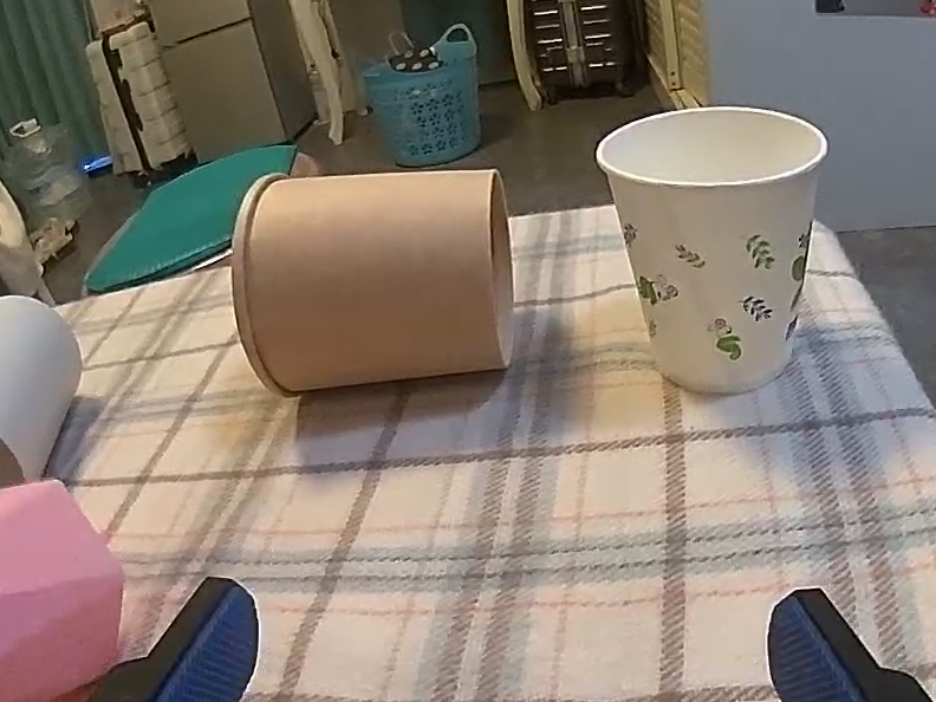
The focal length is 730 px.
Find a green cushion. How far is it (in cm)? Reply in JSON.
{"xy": [184, 223], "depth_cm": 63.3}
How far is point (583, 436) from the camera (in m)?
0.239
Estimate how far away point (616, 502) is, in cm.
21.2
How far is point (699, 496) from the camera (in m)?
0.208
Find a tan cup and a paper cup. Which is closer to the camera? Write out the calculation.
Tan cup: pixel (362, 277), depth ≈ 23.3 cm
Paper cup: pixel (716, 192), depth ≈ 19.0 cm
Comparison: 19.0 < 23.3
Closer to the camera: paper cup
